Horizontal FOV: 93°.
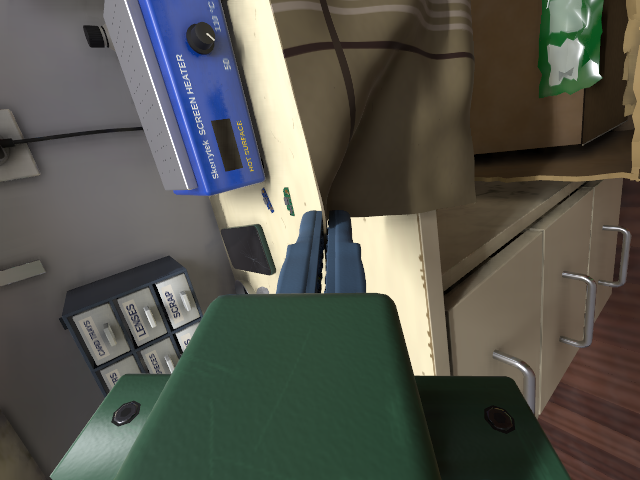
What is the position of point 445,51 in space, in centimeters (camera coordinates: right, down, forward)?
(8.0, -12.0, 19.3)

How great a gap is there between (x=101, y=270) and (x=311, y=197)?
38.1 centimetres

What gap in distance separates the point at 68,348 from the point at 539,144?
807 mm

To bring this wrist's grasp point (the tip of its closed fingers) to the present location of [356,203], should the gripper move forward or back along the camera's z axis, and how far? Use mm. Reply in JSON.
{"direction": "forward", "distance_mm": 20}

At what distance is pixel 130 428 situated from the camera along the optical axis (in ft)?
0.177

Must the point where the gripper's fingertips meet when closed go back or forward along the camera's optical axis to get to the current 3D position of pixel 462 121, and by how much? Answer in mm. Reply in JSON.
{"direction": "forward", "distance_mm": 39}

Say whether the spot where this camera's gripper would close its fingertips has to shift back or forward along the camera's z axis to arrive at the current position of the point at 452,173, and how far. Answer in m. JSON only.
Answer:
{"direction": "forward", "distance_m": 0.044}

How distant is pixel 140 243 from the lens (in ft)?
1.625

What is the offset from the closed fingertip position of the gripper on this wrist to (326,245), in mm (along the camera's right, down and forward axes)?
(-1, 11, -33)

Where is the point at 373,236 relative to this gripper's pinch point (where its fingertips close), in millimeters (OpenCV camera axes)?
(40, 6, 78)

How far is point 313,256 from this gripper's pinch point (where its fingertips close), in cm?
4.9

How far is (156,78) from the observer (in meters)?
0.281

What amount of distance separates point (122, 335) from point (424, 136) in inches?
16.81

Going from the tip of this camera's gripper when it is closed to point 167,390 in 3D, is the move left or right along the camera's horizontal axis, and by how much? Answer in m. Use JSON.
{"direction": "left", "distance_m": 0.022}

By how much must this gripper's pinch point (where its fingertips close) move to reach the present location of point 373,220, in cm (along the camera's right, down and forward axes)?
(3.9, -0.7, 7.2)

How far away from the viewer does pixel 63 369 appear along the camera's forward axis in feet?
1.492

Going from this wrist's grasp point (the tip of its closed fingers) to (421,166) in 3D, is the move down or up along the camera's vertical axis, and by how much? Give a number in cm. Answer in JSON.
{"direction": "up", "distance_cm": 3.9}

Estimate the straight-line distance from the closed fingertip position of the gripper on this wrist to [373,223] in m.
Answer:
0.083

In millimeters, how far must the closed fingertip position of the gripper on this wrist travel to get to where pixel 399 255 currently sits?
87

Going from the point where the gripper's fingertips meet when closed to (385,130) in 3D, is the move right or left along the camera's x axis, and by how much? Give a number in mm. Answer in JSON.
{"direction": "right", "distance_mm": 36}
